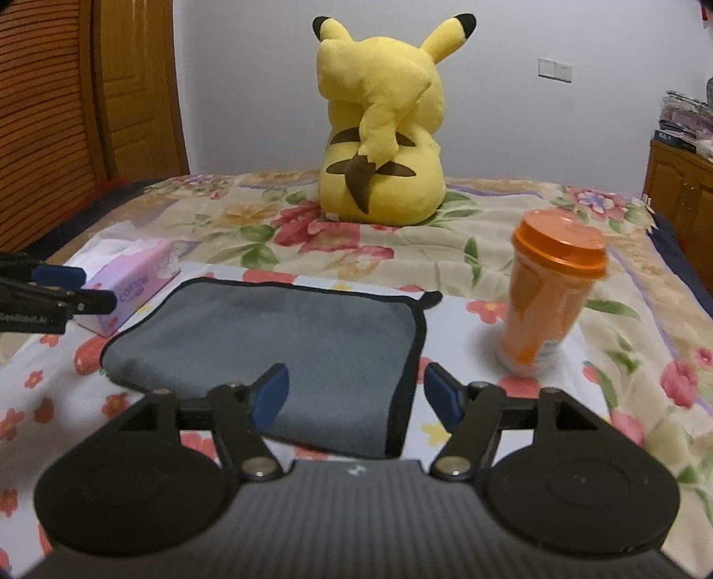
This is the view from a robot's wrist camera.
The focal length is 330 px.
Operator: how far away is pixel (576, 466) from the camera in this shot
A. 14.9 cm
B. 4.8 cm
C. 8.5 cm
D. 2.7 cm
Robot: B
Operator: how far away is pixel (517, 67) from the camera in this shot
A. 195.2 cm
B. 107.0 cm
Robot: B
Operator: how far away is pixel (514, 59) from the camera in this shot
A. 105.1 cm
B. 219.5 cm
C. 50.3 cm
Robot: A
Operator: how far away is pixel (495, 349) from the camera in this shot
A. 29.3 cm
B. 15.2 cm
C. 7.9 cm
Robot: A
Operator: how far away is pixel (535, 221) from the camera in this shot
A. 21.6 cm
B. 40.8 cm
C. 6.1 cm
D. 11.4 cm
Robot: A
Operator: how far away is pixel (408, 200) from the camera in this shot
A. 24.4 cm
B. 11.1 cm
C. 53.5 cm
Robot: C
